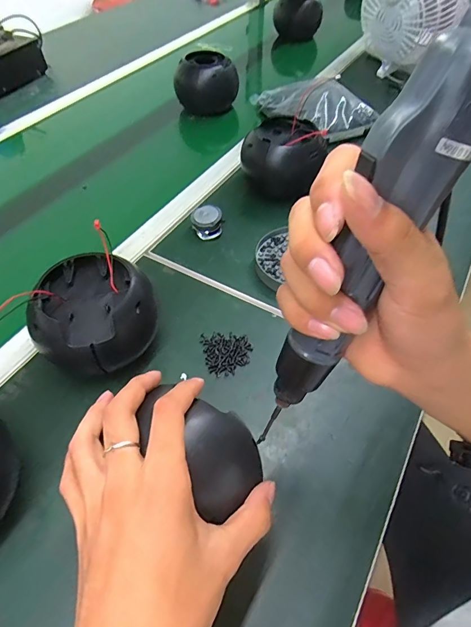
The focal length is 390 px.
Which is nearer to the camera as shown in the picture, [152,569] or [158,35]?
[152,569]

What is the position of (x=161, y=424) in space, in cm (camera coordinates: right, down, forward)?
(-4.3, 6.5, 22.5)

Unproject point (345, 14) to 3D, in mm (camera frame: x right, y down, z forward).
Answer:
(478, -1296, 1671)

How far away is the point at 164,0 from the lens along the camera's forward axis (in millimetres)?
1489

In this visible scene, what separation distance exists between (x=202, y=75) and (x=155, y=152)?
0.735 feet

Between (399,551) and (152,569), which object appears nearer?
(152,569)

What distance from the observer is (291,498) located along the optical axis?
34.5 cm

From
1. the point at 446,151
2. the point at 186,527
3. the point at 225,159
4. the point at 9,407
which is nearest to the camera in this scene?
the point at 446,151

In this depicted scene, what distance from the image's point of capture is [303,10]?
3.538 ft

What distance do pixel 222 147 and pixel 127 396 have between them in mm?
754

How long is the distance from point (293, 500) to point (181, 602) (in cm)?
18.1

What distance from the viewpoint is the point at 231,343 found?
44.6 cm

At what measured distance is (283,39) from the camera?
1.20m

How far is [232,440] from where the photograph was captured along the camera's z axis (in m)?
0.27

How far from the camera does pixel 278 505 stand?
34.1 cm

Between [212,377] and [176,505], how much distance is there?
0.22 m

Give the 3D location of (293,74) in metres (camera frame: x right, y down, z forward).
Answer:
(0.181, -0.753, 1.210)

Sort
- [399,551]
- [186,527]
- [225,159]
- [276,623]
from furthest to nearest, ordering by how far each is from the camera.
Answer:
[225,159], [399,551], [276,623], [186,527]

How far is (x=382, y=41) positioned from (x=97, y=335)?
969mm

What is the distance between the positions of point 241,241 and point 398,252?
41.9 cm

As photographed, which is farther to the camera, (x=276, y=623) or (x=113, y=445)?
(x=276, y=623)

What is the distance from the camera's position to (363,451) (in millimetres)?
371

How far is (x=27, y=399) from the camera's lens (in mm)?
404
